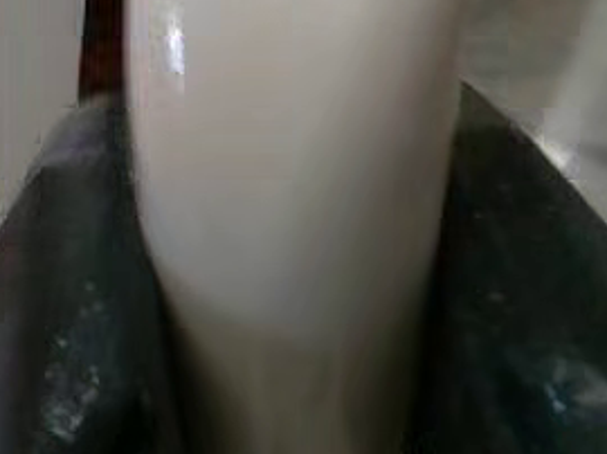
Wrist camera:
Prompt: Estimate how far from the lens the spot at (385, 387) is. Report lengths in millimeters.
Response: Roughly 69 millimetres

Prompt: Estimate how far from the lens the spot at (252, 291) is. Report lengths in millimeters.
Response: Roughly 61 millimetres

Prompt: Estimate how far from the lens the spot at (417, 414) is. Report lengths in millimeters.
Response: Roughly 71 millimetres

